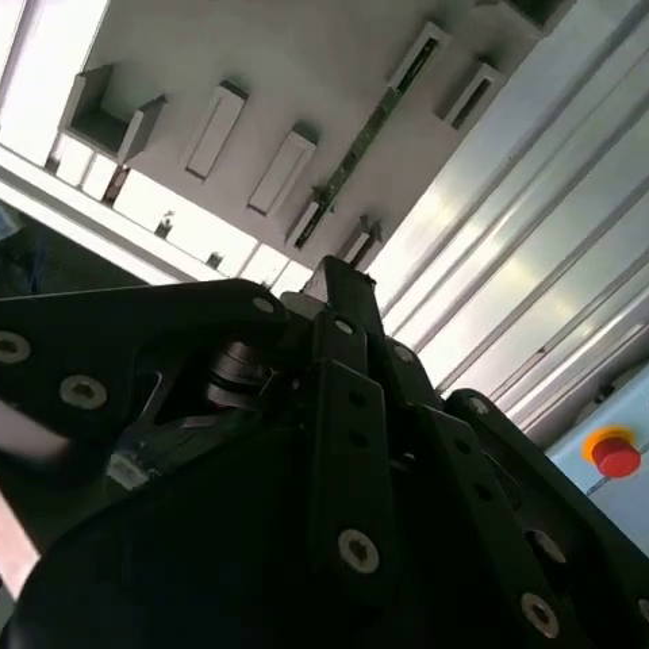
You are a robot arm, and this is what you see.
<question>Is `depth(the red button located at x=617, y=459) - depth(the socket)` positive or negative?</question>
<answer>Negative.</answer>
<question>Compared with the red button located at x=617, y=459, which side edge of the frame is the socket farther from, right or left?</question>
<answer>Right.</answer>
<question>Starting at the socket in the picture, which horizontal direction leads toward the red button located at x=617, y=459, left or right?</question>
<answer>Right.</answer>
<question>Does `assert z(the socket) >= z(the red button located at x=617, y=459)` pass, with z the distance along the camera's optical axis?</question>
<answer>Yes.</answer>
